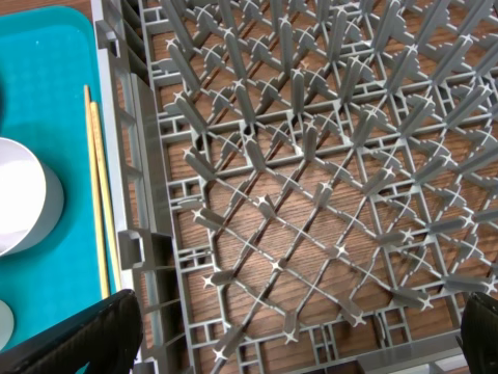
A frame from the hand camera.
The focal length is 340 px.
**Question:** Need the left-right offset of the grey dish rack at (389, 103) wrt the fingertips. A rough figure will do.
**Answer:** 10 cm right

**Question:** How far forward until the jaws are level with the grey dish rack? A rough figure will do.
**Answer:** 31 cm

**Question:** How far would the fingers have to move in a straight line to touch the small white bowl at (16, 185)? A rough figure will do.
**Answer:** 40 cm

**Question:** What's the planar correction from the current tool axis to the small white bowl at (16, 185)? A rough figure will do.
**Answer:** 31 cm left; 8 cm down

